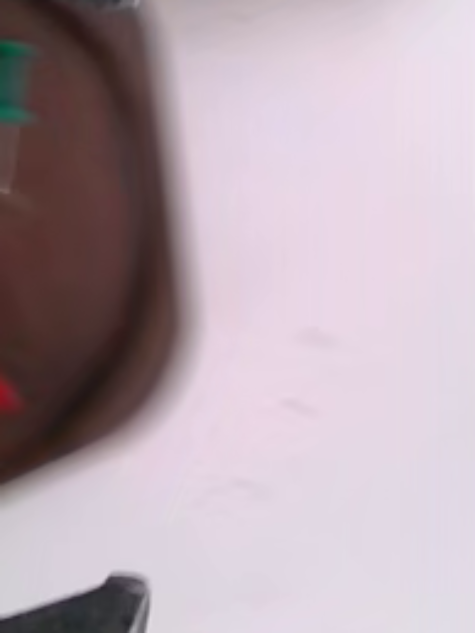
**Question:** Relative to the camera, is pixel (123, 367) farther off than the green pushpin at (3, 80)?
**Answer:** yes

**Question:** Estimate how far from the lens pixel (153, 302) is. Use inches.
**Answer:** Approximately 6.2 in.

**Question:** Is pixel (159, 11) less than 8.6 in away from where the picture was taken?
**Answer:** yes

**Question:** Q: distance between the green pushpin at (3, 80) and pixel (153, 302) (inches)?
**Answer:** The distance is about 2.0 in.

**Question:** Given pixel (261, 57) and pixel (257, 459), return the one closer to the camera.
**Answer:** Closer: pixel (261, 57)

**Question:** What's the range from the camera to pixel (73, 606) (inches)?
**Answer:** I'd say 4.0 in.

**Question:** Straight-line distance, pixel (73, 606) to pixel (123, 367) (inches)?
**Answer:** Just about 2.3 in.

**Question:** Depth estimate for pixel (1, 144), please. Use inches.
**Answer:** It's about 5.1 in away.

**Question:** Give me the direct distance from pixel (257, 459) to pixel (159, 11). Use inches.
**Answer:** That's roughly 4.2 in.

